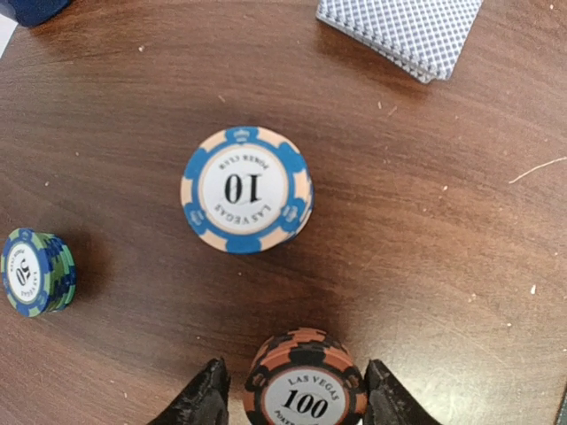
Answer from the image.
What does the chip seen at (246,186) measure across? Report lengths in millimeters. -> Looks like 40 millimeters.
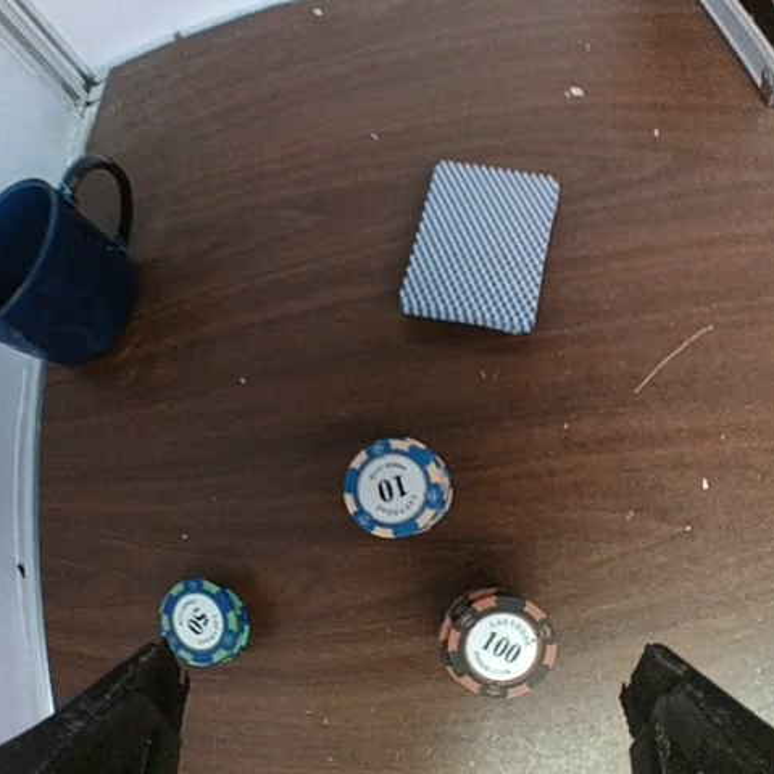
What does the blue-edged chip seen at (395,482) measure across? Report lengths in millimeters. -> Looks like 42 millimeters.
